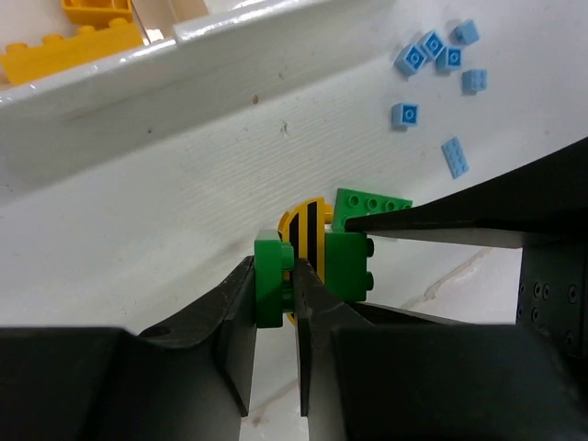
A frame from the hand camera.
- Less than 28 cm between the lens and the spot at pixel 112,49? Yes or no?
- Yes
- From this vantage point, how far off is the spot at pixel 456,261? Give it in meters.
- 0.319 m
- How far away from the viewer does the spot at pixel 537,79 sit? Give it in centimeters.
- 32.6 cm
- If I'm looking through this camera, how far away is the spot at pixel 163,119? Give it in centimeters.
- 21.8 cm
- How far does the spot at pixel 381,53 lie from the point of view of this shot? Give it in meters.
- 0.265 m
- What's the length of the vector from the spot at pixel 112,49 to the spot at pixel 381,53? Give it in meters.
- 0.183 m
